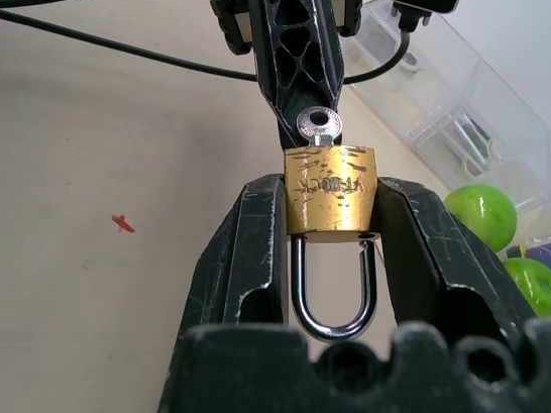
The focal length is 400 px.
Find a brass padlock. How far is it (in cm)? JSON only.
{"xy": [330, 191], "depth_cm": 9.4}
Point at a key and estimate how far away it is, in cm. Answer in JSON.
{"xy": [320, 125], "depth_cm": 11.6}
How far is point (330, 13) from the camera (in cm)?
12.7
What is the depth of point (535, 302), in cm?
36.5
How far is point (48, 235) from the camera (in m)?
0.211
